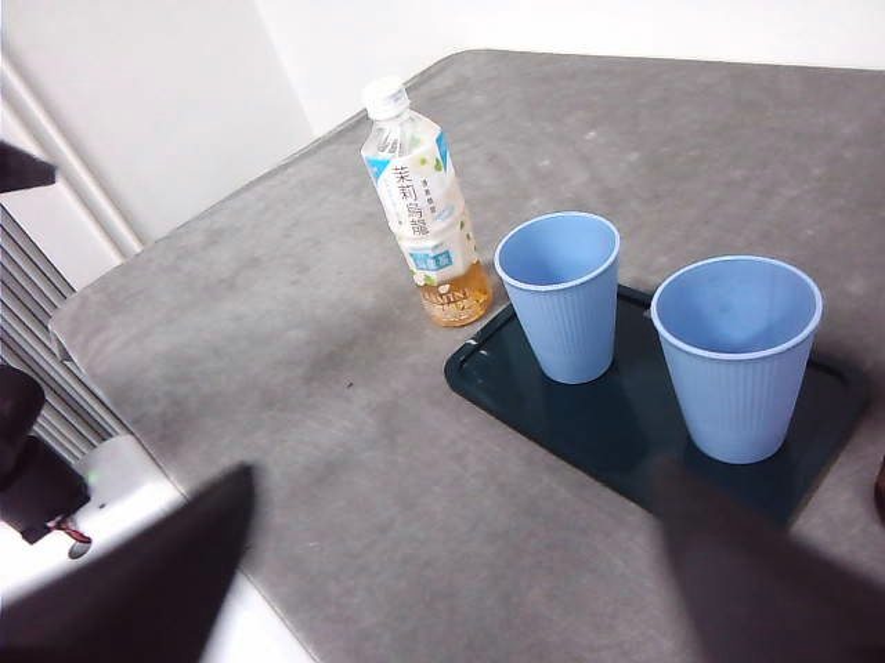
**From the wrist camera view, is the bottle on the gripper's left side? (yes/no)**
Yes

**How far away does the bottle sit from the point where this was shot? Answer in cm. Number only.**
43.0

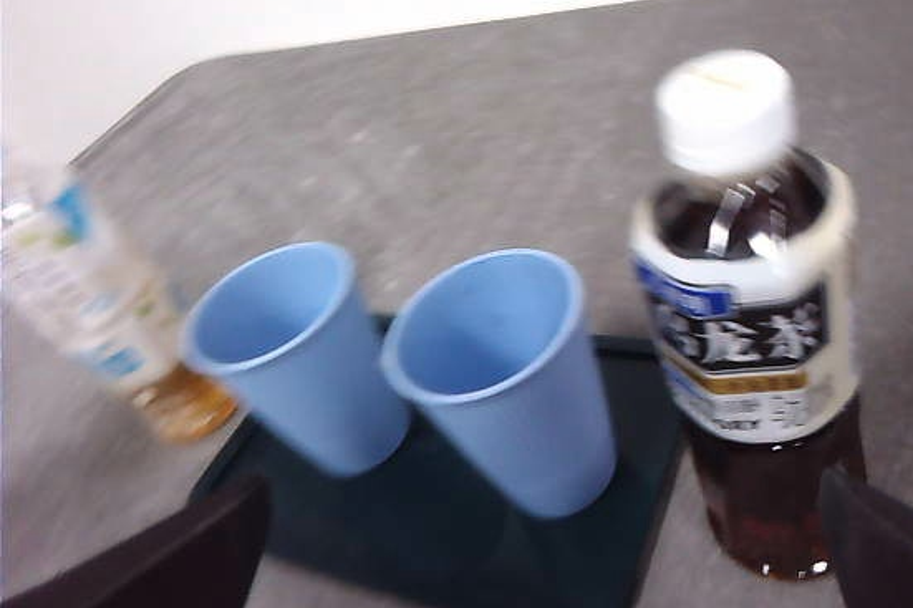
**From the wrist camera view, is the bottle at (741, 239) on the gripper's left side? (yes/no)**
No

**How far away does the bottle at (741, 239) sit from the point where this was shot? Answer in cm. Number only.**
19.1

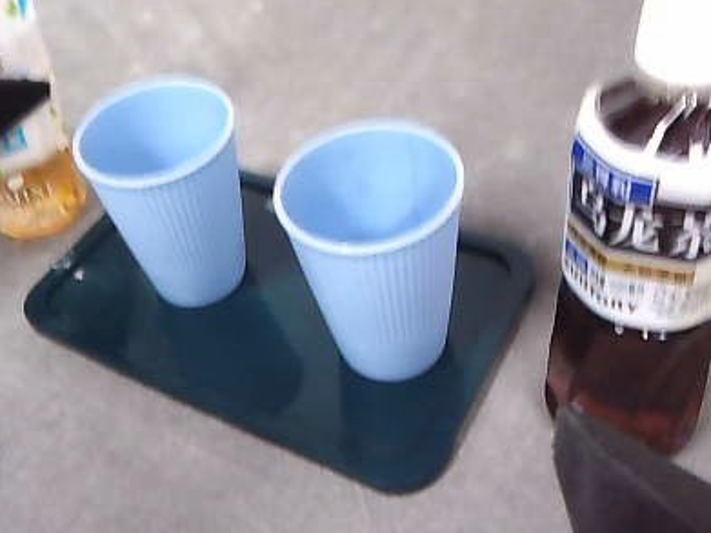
**From the wrist camera view, is the bottle at (673, 146) on the gripper's left side? (yes/no)**
No

**How far away does the bottle at (673, 146) sit from the point where this was shot? Answer in cm. Number only.**
24.6

